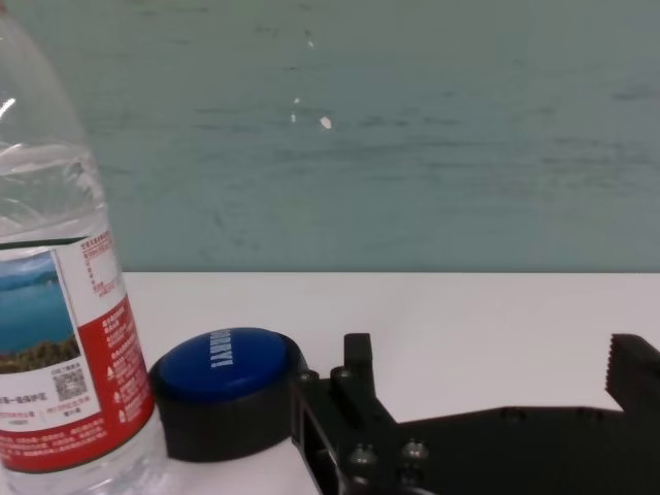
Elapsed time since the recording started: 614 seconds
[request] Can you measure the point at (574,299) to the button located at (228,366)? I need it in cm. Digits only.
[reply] 24.8
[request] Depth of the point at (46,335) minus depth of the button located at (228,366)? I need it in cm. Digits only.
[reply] -7.5
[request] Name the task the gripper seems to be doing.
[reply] Possibly reaching to press a button
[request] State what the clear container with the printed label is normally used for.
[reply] Holding drinking water
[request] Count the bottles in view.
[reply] One
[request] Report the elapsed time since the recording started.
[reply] 614 seconds
